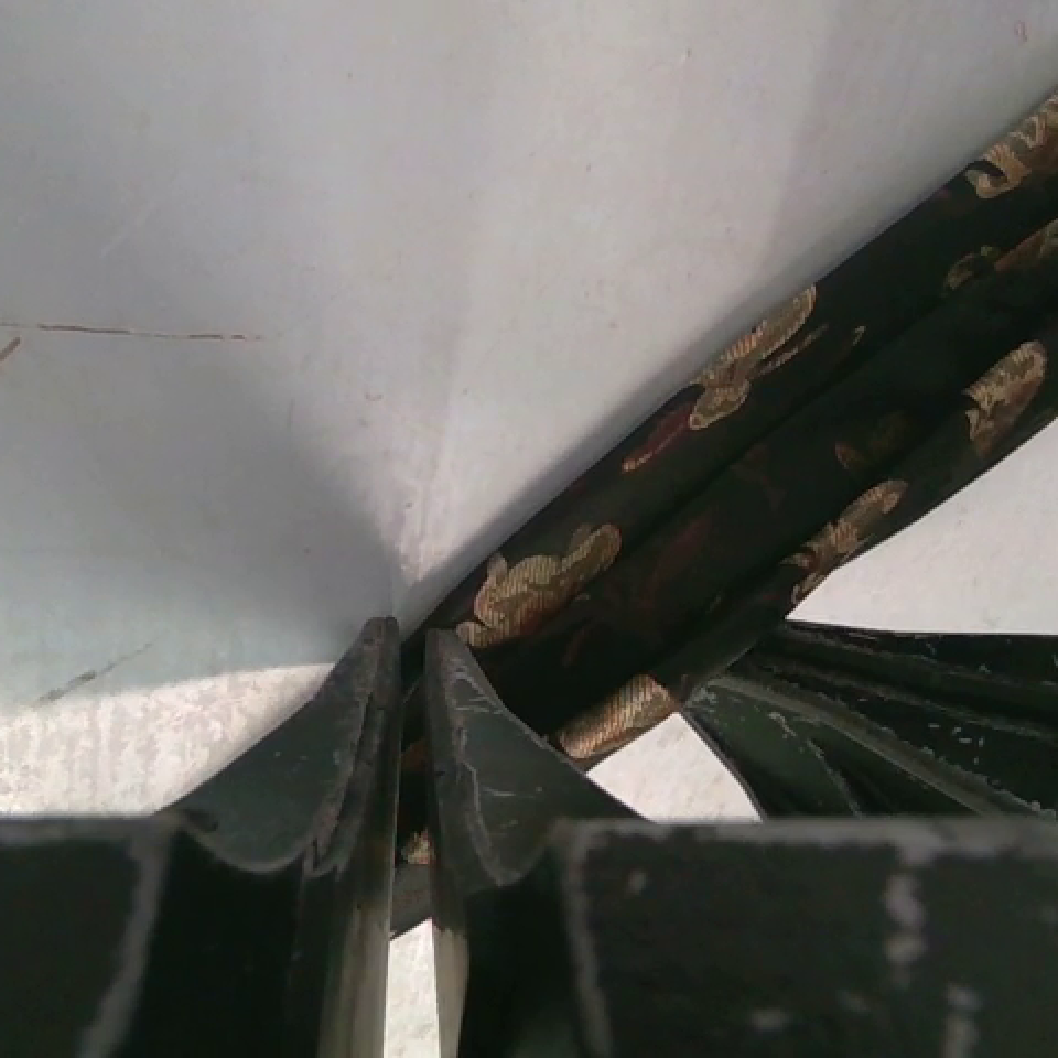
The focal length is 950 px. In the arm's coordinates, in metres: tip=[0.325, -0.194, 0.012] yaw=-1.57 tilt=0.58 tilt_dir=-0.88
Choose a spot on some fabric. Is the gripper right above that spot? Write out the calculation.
Fabric: pixel (913, 364)
Going straight down, the gripper lands at: (389, 629)
Error right in the image ~ 0.096 m
Error up in the image ~ 0.032 m
Image right, in the arm's axes = (cos(yaw), sin(yaw)) = (cos(-1.57), sin(-1.57)) = (0.001, -1.000)
Image up, in the arm's axes = (-sin(yaw), cos(yaw)) = (1.000, 0.001)
Move = error right * image right + error up * image up = 0.096 * (0.001, -1.000) + 0.032 * (1.000, 0.001) = (0.032, -0.096) m
New position = tip + move = (0.325, -0.194) + (0.032, -0.096) = (0.357, -0.290) m
Length of the move = sqrt(0.032**2 + (-0.096)**2) = 0.101 m
Lined up (within 0.02 m)? 0.101 >= 0.02, so no
